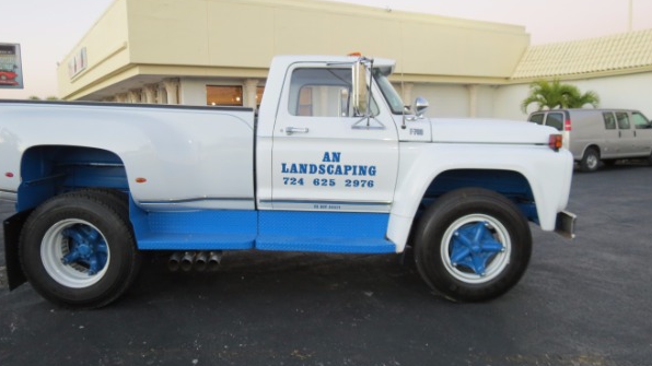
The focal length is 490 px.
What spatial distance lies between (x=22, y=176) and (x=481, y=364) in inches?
155

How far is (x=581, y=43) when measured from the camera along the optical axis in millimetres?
21609

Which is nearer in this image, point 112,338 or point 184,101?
point 112,338

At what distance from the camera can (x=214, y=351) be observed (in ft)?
11.3

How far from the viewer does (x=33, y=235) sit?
13.2ft

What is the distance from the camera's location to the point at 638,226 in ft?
24.6

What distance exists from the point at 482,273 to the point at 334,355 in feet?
5.37

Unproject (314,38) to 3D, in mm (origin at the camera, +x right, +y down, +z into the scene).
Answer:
(-443, -5536, 18617)

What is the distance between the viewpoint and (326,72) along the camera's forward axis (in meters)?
4.45

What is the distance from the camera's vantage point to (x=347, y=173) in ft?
13.9

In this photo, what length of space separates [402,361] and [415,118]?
2.09 meters

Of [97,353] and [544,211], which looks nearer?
[97,353]

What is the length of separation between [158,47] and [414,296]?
47.1 feet

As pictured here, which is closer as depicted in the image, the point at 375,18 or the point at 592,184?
the point at 592,184

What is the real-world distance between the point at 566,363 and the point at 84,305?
3768 mm

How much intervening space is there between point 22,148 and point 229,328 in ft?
7.46

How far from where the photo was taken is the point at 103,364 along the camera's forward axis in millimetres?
3257

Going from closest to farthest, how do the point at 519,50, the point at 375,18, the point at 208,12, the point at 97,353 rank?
1. the point at 97,353
2. the point at 208,12
3. the point at 375,18
4. the point at 519,50

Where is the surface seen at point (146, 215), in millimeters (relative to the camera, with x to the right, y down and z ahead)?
(-1593, 291, 4278)

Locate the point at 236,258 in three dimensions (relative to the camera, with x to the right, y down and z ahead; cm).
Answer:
(-105, 89, 570)

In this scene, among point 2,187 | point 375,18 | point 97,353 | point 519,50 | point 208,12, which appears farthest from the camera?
point 519,50

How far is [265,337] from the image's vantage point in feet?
12.0

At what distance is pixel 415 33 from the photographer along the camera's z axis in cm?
2108
